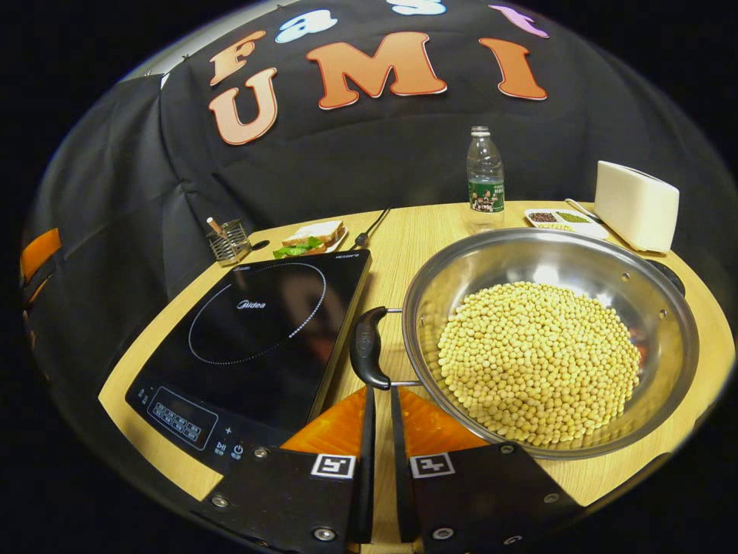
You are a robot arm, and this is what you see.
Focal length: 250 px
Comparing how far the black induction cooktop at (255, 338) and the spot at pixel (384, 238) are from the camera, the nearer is the black induction cooktop at (255, 338).
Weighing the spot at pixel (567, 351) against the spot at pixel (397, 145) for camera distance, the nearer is the spot at pixel (567, 351).
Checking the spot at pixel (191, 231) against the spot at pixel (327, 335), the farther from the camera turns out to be the spot at pixel (191, 231).
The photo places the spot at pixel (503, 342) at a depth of 19.6cm.
